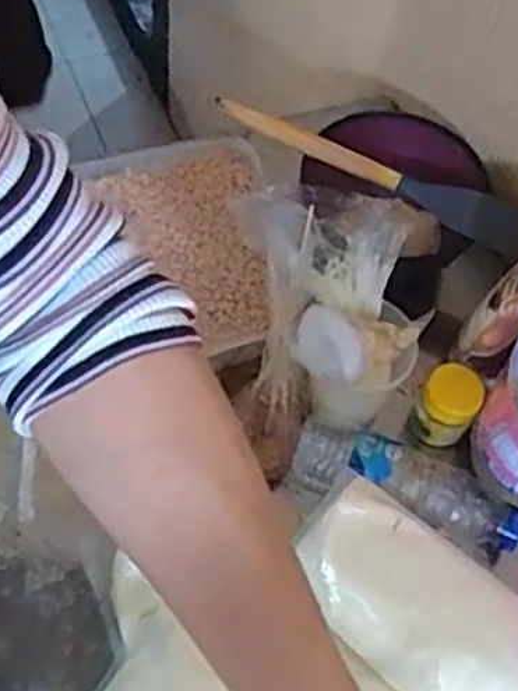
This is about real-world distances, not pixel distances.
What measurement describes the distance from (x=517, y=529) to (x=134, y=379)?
42.4 centimetres

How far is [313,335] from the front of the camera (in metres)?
0.59

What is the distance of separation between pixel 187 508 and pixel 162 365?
5.1 centimetres

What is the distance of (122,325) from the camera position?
0.984ft

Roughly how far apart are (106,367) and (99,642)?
14.20 inches

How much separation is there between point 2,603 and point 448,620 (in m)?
0.30

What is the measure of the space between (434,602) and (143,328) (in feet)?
1.10

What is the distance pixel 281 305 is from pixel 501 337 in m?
0.17

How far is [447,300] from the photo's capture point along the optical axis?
2.382 feet

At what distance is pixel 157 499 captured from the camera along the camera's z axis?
0.31 metres

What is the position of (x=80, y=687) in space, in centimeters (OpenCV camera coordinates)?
(-11.9, 22.7, 58.5)

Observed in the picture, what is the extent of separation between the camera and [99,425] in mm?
311

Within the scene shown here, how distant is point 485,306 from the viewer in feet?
1.97

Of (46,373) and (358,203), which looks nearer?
(46,373)

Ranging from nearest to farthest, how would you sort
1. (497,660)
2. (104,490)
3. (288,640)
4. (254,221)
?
(288,640) < (104,490) < (497,660) < (254,221)

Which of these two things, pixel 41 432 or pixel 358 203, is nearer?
pixel 41 432

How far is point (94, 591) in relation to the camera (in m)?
0.61

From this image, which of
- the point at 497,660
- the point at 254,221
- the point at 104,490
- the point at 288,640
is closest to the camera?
the point at 288,640

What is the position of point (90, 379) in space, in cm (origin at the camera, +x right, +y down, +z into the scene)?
(-6.0, 1.1, 30.3)

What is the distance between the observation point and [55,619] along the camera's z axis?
60.5 cm

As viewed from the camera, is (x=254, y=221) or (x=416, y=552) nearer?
(x=416, y=552)

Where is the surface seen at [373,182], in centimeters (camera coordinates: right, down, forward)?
(9.6, -13.8, 70.5)

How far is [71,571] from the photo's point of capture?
2.027ft
